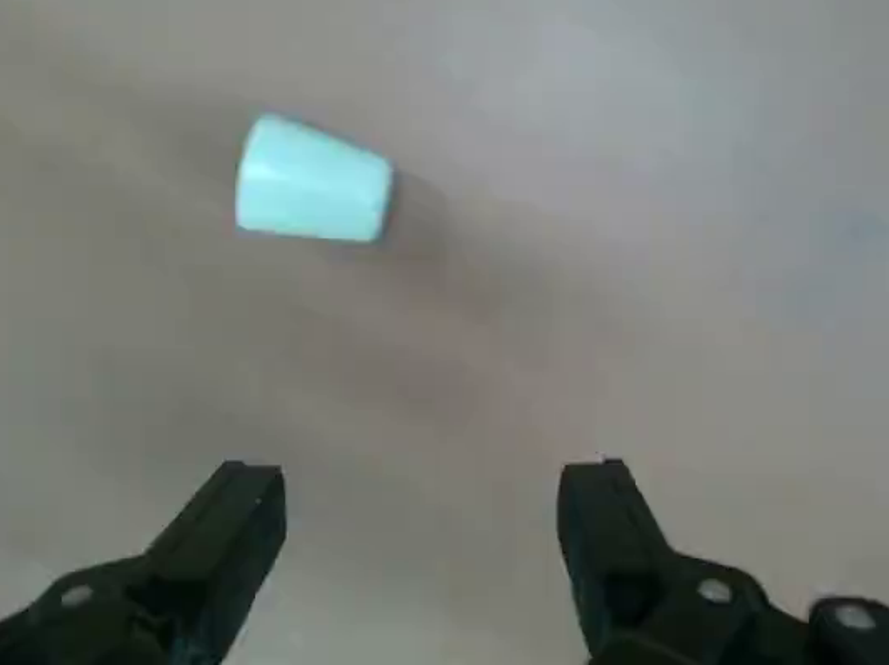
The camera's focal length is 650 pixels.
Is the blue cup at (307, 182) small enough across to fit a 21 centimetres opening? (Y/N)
Y

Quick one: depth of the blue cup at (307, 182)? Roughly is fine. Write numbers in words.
Thirty-nine centimetres

